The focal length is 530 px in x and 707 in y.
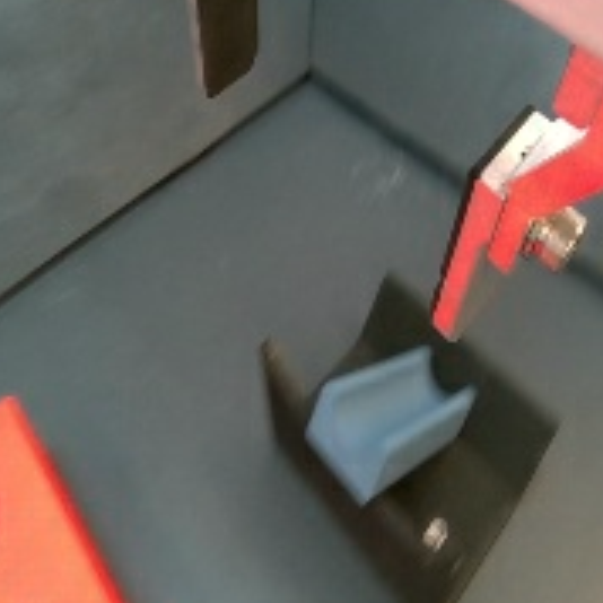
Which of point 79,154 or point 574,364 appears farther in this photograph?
point 79,154

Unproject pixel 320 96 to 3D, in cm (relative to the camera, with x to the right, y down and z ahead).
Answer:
(1.8, -14.8, 50.6)

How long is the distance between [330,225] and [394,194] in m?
0.06

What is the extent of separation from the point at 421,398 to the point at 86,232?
0.28 metres

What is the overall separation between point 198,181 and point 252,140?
6.0 centimetres

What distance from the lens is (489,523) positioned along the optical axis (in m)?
0.29

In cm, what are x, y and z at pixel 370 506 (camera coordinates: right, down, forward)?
(3.2, 7.1, 24.8)

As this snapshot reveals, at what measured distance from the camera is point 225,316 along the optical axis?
37.8 cm

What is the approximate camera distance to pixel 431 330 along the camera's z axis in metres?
0.32

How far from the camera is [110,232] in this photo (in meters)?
0.43

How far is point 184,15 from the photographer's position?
45.3 centimetres

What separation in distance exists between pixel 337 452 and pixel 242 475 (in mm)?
92

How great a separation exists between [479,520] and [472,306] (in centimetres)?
19.5

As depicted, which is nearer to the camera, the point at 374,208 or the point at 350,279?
the point at 350,279

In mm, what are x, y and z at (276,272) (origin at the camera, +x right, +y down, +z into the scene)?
(-19, -16, 396)

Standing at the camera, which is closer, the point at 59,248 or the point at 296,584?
the point at 296,584

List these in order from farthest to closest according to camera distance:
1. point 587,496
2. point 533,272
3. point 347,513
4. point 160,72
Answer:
1. point 160,72
2. point 533,272
3. point 587,496
4. point 347,513

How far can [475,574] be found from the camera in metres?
0.28

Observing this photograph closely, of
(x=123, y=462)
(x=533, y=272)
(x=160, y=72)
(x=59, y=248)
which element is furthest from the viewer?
(x=160, y=72)

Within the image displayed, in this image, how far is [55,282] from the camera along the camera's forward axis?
1.320 feet

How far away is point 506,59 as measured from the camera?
40.9cm

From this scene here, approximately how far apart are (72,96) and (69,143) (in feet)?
0.09

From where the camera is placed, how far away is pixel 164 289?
394 millimetres
